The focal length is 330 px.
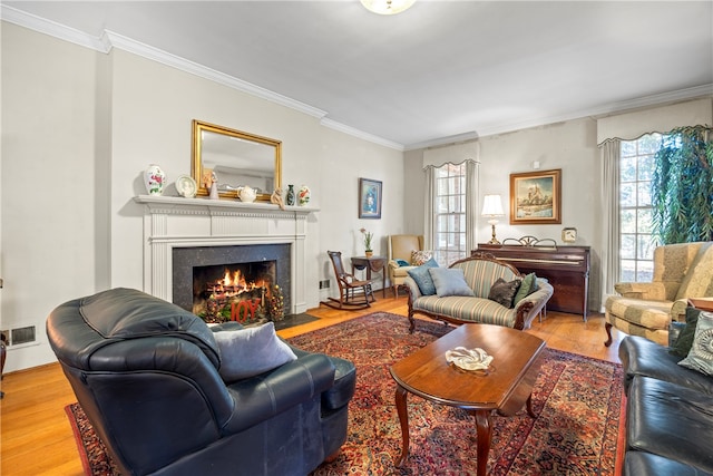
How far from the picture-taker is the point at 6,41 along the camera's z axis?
2629 mm

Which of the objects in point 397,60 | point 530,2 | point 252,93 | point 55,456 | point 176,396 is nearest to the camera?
point 176,396

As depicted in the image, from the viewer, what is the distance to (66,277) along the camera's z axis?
9.58 ft

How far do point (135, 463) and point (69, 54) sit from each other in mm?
3533

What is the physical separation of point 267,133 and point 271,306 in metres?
2.22

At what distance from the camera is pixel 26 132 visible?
8.90 ft

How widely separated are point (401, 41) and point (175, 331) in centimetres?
300

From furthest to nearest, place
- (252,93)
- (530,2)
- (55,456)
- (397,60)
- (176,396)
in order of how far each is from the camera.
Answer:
(252,93) > (397,60) > (530,2) > (55,456) > (176,396)

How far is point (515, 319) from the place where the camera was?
2.96 meters

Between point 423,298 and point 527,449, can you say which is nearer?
point 527,449

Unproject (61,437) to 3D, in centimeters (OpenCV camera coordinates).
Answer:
(-175, 118, 193)

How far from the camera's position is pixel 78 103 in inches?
116

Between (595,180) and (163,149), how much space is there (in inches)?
217

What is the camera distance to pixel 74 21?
2.75m

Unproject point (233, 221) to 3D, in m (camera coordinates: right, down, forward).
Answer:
(-1.44, -0.20, 3.82)

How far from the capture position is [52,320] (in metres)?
1.25

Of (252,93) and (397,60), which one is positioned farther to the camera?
(252,93)

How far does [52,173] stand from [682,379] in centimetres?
470

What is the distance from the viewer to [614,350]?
10.6 feet

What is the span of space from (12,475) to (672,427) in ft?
9.93

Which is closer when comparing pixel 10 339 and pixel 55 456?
pixel 55 456

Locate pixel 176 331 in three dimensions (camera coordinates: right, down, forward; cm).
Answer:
(-61, 31, 109)

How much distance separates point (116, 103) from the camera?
2992 mm
